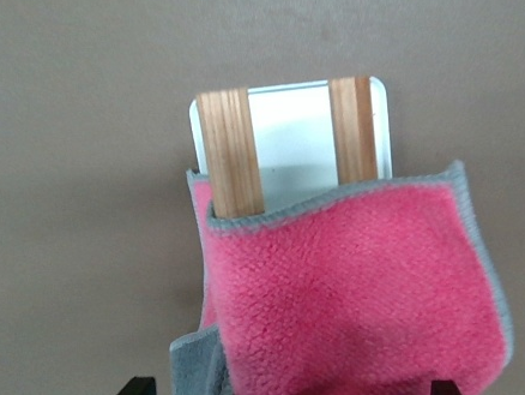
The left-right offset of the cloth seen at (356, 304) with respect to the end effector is 2.1 cm to the right.
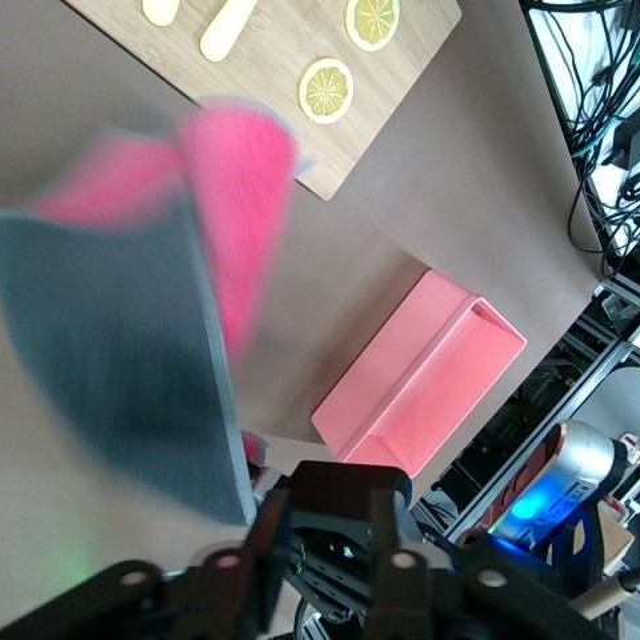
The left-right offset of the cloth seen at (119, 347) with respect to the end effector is 10.5 cm to the left.
